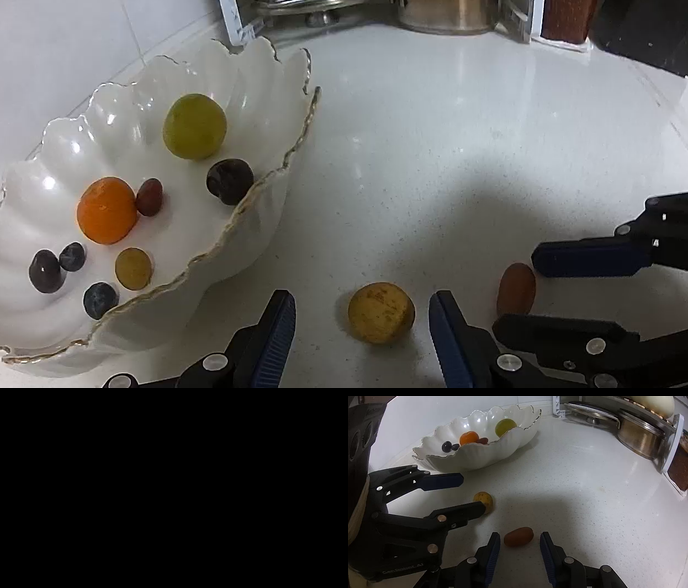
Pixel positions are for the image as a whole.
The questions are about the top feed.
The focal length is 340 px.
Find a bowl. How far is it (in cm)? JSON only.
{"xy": [144, 144], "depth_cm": 25.3}
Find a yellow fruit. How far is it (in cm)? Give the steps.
Pixel: (383, 311)
Endpoints: (347, 314), (415, 314)
Size in pixels = 415 - 347 = 68 px
Actual size ~ 2.8 cm
Depth = focal length * actual size / size in pixels = 340 * 2.8 / 68 = 14.0 cm
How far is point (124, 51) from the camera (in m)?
0.29
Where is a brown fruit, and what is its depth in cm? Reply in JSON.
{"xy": [516, 287], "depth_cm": 13.7}
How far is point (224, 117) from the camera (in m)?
0.23
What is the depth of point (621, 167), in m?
0.20
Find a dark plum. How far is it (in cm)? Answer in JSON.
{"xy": [230, 180], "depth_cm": 18.5}
